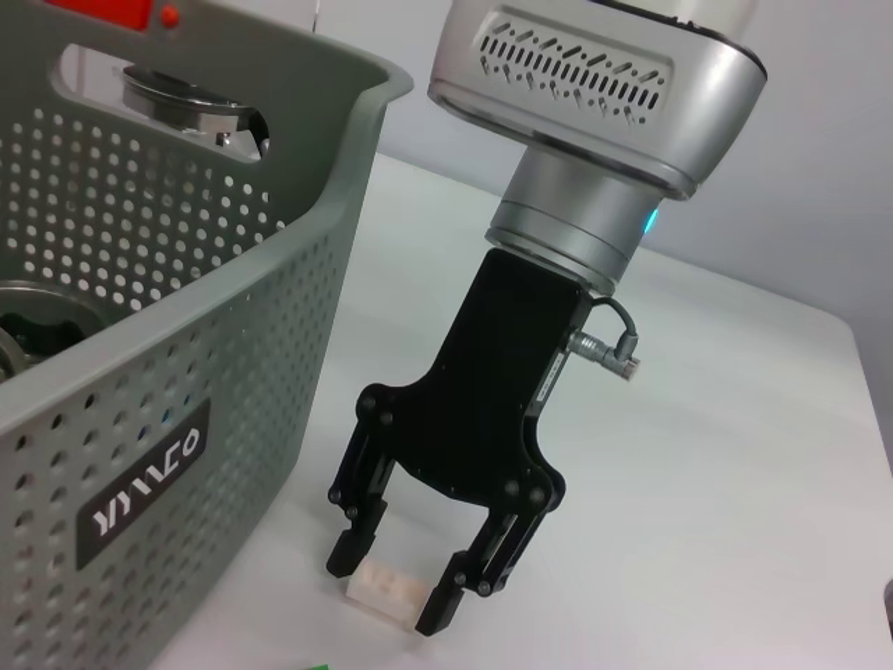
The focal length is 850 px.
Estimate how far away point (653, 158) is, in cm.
24.4
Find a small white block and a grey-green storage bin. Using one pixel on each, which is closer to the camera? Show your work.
Small white block: pixel (377, 586), depth: about 35.6 cm
Grey-green storage bin: pixel (162, 426), depth: about 23.0 cm
Comparison: 23.0 < 35.6
Closer: grey-green storage bin
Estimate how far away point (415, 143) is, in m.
0.880
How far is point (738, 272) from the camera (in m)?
0.819
